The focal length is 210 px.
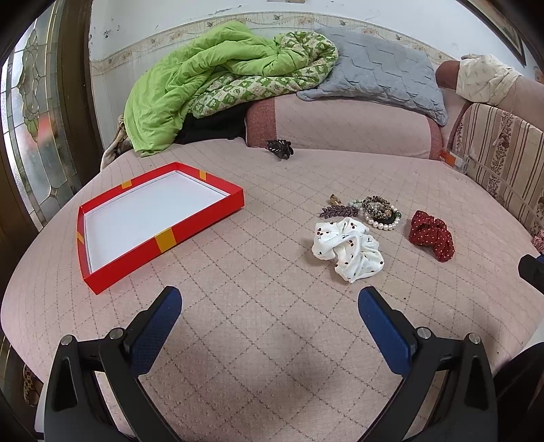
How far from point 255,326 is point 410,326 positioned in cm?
14.0

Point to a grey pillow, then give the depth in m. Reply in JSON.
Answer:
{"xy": [377, 71], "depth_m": 0.536}

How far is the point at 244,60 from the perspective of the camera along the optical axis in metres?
0.557

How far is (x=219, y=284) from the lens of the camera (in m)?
0.215

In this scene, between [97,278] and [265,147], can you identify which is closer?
[97,278]

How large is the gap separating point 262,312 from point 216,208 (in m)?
0.162

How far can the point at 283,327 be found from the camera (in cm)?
17.4

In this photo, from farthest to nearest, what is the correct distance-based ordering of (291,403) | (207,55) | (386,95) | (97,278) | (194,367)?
1. (386,95)
2. (207,55)
3. (97,278)
4. (194,367)
5. (291,403)

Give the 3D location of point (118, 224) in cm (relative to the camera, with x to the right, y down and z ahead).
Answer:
(-26.5, -0.5, 29.3)

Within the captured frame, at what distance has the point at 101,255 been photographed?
23.3cm

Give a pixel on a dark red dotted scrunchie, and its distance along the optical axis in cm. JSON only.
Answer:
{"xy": [432, 235], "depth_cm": 23.5}

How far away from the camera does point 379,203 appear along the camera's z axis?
32.4cm

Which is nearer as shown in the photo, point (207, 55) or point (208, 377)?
point (208, 377)

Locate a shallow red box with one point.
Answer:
(203, 208)

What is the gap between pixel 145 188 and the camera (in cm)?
39.5

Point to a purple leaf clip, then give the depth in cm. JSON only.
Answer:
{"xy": [338, 212], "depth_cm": 32.1}

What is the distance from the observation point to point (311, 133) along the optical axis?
62.9 centimetres

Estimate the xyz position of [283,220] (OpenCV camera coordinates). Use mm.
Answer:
(19, -10, 313)

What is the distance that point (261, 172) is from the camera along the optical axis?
1.511 feet

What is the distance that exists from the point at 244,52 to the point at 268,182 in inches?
20.75

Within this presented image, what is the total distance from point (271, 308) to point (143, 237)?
212 millimetres

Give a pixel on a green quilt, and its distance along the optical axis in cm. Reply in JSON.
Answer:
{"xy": [203, 82], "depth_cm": 59.6}

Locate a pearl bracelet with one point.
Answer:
[385,226]
